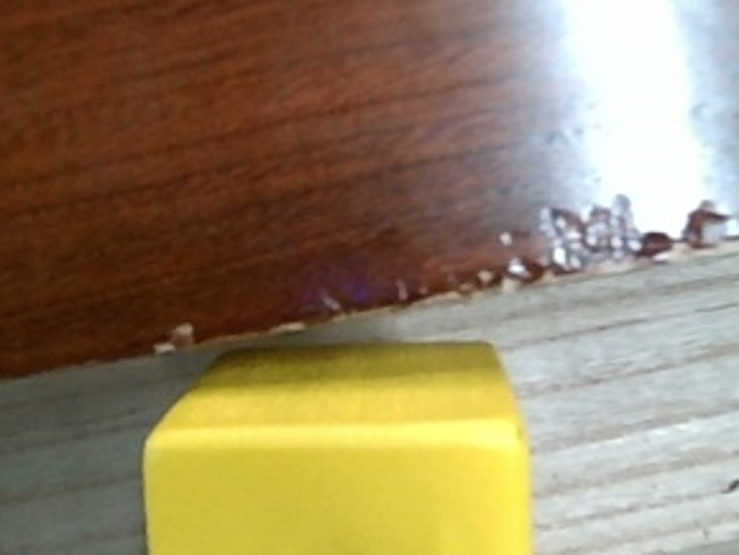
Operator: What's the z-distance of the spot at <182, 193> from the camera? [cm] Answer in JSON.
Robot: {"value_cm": 13.2}
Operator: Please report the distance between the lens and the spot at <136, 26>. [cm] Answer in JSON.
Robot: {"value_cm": 13.1}
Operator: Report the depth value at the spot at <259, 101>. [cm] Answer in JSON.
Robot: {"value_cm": 13.1}
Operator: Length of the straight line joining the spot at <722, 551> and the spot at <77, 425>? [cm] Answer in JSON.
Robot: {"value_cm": 14.0}
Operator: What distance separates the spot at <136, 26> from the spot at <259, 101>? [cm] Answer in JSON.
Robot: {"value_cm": 1.8}
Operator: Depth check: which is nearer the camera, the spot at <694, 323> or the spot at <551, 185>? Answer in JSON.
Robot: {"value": "spot at <551, 185>"}
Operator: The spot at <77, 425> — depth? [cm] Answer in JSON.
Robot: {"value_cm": 21.6}
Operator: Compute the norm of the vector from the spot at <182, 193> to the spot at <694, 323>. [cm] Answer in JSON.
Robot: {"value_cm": 12.7}
